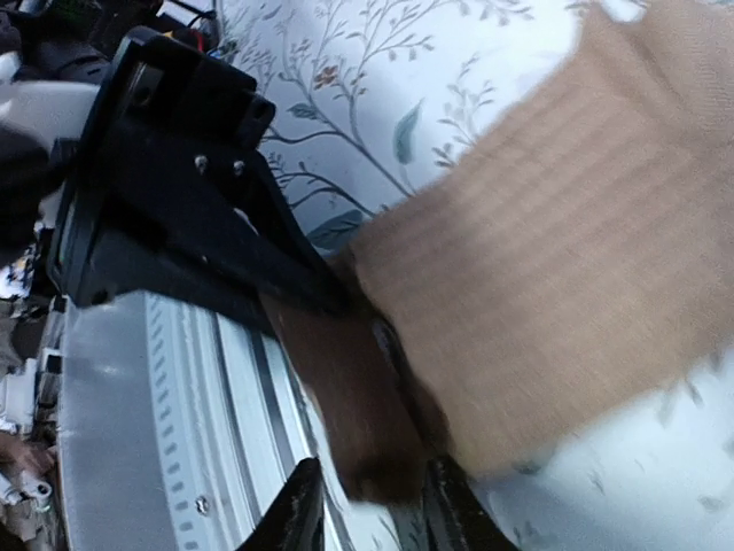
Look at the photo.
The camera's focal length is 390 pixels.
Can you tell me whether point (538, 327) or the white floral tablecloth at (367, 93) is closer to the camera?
Point (538, 327).
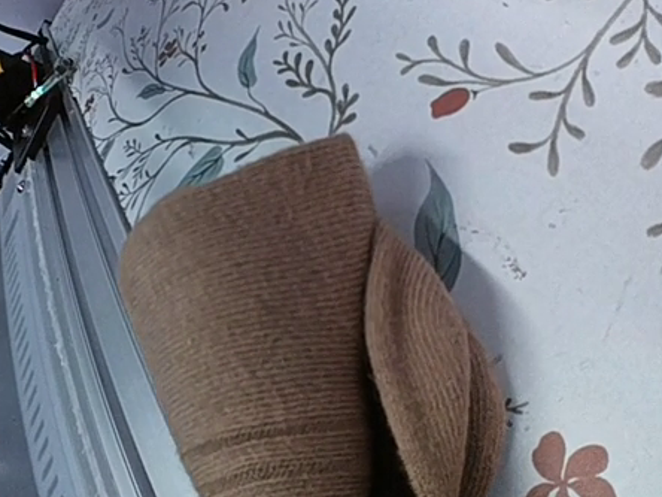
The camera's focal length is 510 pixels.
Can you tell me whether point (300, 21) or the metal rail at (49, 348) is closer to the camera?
Point (300, 21).
